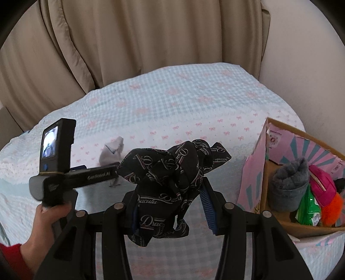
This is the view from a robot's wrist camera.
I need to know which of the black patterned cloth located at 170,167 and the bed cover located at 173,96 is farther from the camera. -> the bed cover
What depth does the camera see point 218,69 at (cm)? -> 45.7 cm
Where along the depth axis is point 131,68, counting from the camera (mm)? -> 640 mm
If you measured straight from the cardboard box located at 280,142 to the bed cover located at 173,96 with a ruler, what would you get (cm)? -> 32.7 cm
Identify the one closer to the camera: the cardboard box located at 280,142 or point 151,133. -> the cardboard box located at 280,142
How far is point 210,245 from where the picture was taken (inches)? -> 5.9 in
